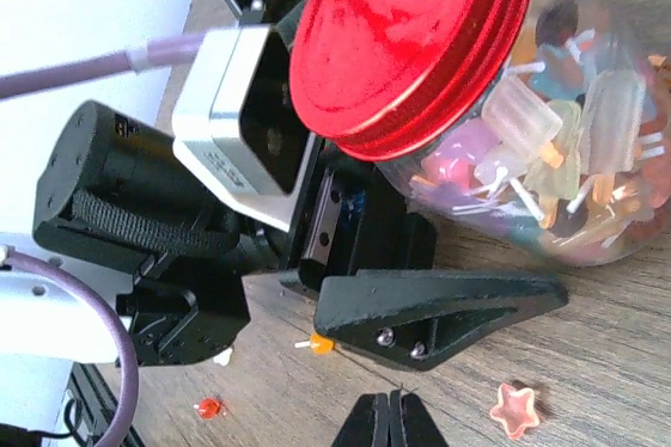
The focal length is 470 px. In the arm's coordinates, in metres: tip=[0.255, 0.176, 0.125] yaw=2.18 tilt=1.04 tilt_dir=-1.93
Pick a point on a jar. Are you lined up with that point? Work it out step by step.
Jar: at (574, 169)
Going straight down, the gripper lands at: (599, 423)
Gap right in the picture ≈ 0.032 m (measured in the arm's xy plane; from this camera angle, the point appears left of the landing spot)
Gap up in the picture ≈ 0.061 m
Picture right, in the arm's axes = (cos(yaw), sin(yaw)) = (cos(2.18), sin(2.18)) = (-0.572, 0.820)
Picture up, in the arm's axes = (-sin(yaw), cos(yaw)) = (-0.820, -0.572)
Move = gap right * picture right + gap up * picture up = 0.032 * (-0.572, 0.820) + 0.061 * (-0.820, -0.572) = (-0.068, -0.009) m
Target = tip + move = (0.255, 0.176) + (-0.068, -0.009) = (0.187, 0.167) m
Distance to move = sqrt((-0.068)^2 + (-0.009)^2) = 0.069 m
Lined up (within 0.02 m)? 0.069 >= 0.02, so no
